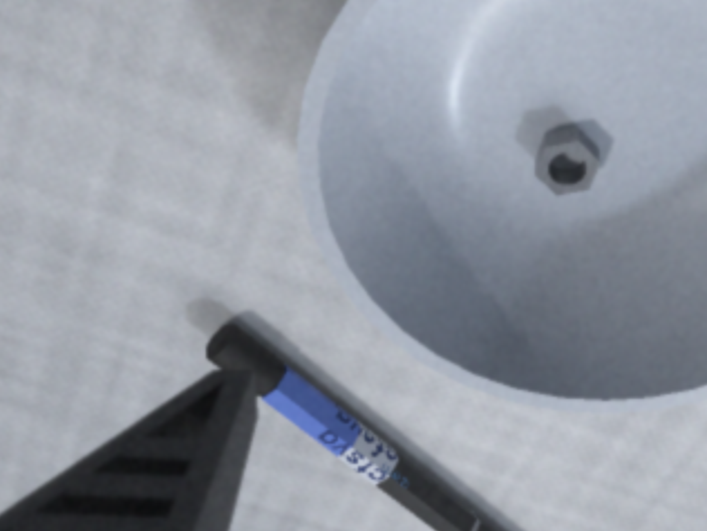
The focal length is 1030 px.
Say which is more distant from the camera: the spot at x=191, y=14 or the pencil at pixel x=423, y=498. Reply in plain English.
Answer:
Of the spot at x=191, y=14 and the pencil at pixel x=423, y=498, the camera is farther from the pencil at pixel x=423, y=498.
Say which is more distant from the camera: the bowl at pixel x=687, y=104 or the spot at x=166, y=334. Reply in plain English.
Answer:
Of the bowl at pixel x=687, y=104 and the spot at x=166, y=334, the camera is farther from the spot at x=166, y=334.
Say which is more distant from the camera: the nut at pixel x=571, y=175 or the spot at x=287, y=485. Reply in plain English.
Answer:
Of the nut at pixel x=571, y=175 and the spot at x=287, y=485, the camera is farther from the spot at x=287, y=485.
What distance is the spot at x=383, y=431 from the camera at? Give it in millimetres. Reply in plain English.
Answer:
The estimated depth of the spot at x=383, y=431 from the camera is 222 mm.
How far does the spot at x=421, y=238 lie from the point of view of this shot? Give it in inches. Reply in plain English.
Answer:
The spot at x=421, y=238 has a depth from the camera of 6.8 in.
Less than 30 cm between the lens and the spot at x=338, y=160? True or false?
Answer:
True
